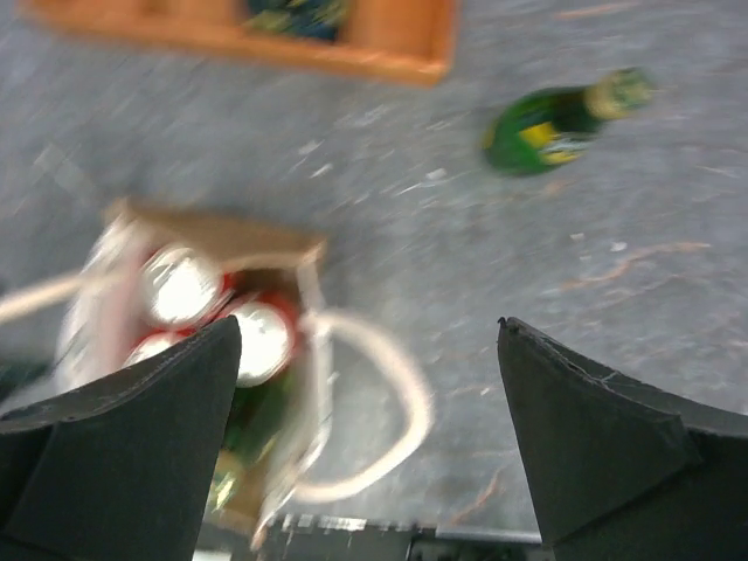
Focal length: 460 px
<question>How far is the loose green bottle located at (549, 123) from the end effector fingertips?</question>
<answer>around 25.3 cm</answer>
